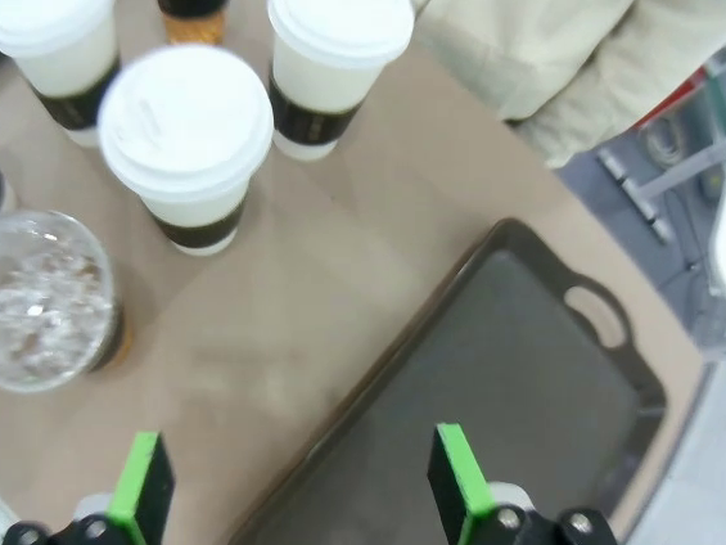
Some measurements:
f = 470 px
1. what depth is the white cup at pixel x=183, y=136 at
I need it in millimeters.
203 mm
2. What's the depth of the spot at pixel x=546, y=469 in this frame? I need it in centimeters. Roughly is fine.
39 cm
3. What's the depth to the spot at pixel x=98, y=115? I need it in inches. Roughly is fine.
12 in
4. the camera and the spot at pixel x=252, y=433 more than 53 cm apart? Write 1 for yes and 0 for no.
0
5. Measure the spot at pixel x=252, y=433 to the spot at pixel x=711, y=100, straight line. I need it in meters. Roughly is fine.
2.95 m
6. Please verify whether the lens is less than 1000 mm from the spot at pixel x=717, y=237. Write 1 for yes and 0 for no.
1
